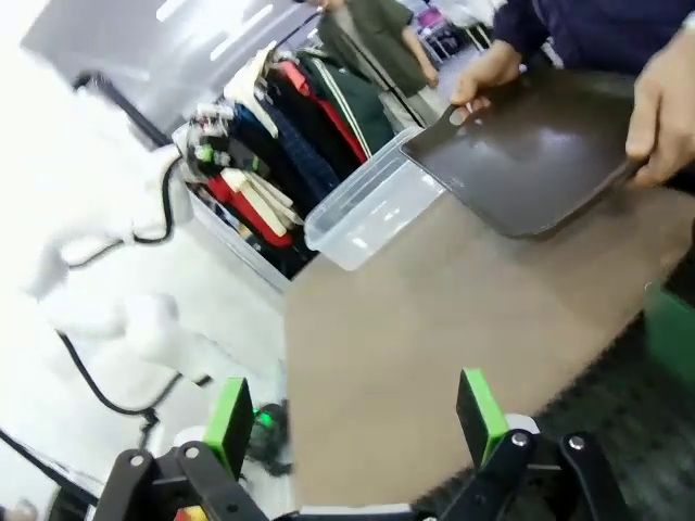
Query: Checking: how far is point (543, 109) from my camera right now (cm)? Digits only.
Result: 46.4
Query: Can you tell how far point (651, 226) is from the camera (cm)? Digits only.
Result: 32.8
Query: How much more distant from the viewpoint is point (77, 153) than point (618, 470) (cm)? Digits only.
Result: 136.0
